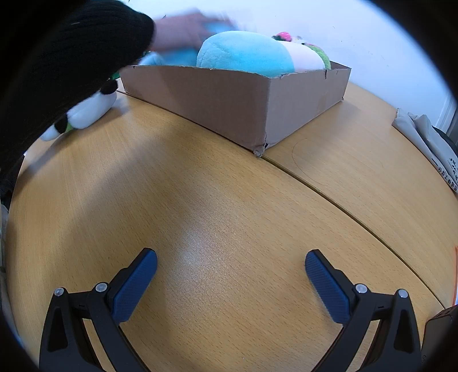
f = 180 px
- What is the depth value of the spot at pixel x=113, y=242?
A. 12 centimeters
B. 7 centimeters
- A.
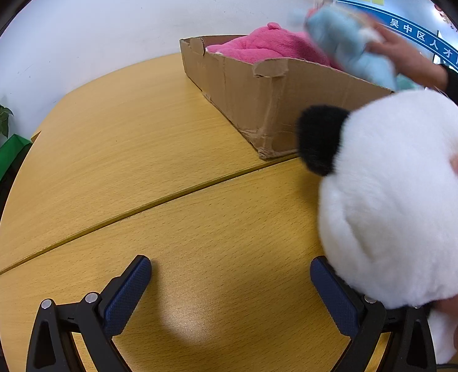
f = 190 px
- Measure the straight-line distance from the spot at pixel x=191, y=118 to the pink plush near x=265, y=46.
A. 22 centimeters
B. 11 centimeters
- A.
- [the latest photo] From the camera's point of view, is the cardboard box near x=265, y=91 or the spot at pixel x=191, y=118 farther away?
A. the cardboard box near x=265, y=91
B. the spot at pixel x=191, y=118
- B.
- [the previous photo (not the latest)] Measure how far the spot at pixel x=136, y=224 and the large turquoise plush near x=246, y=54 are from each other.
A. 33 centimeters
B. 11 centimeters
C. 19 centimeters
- C.
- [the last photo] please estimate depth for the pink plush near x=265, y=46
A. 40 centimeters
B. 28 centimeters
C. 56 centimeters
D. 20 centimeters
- B.
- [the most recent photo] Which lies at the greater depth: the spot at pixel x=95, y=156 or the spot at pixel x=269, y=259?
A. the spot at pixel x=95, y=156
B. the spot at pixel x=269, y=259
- A.
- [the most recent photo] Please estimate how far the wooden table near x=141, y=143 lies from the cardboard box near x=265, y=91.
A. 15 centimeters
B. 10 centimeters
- A.
